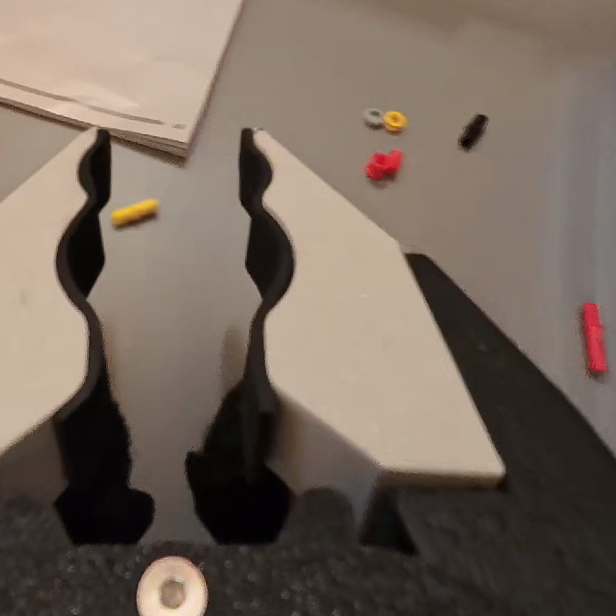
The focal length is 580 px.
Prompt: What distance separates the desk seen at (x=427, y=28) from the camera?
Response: I'd say 26.1 cm.

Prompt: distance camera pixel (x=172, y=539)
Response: Maybe 16.7 cm.

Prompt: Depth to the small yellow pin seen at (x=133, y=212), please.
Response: That's 18.7 cm.

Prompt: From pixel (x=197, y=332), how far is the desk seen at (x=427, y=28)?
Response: I'd say 17.8 cm.

